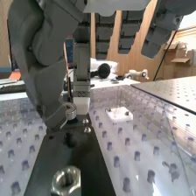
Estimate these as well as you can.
Between the small white plate at pixel (x=119, y=115) and the hollow metal cylinder at pixel (x=66, y=181), the distance is 0.153 m.
The distance between the lens and the point at (x=92, y=117) is 0.242 m.
Weighing the small white plate at pixel (x=119, y=115) against the hollow metal cylinder at pixel (x=66, y=181) for camera distance, the nearer is the hollow metal cylinder.
The depth of the point at (x=15, y=178) is 0.126 m.
